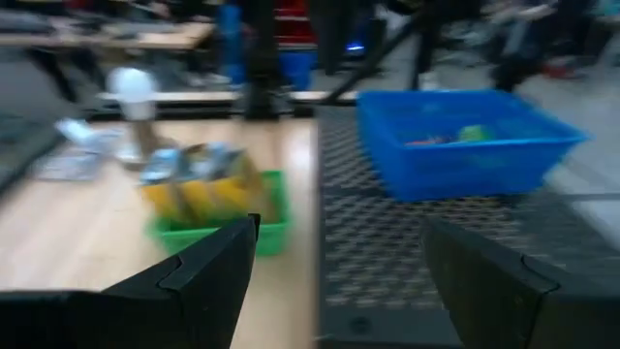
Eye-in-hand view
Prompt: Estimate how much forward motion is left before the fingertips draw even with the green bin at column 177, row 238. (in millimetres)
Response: 190

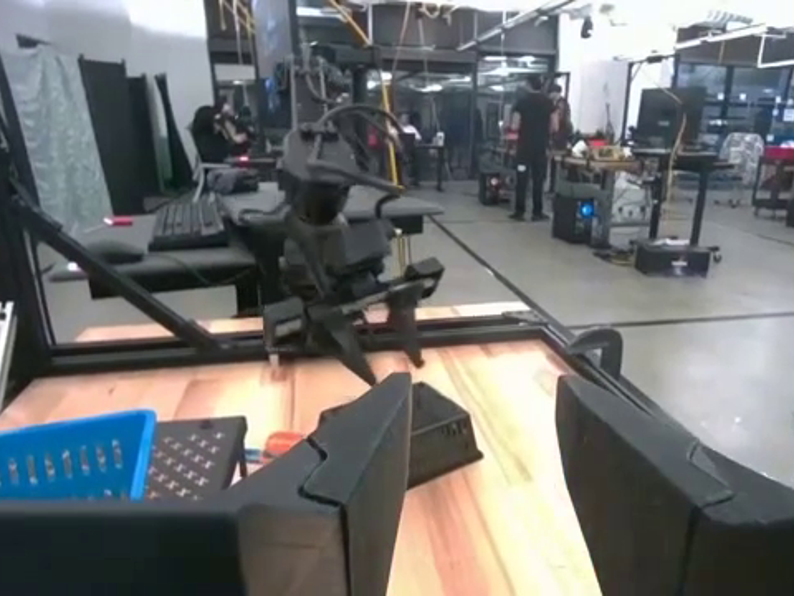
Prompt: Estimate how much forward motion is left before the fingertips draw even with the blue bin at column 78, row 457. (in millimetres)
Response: 115

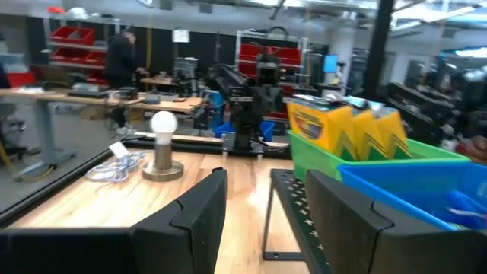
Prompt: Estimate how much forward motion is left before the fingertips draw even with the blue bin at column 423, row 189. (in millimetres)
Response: 109

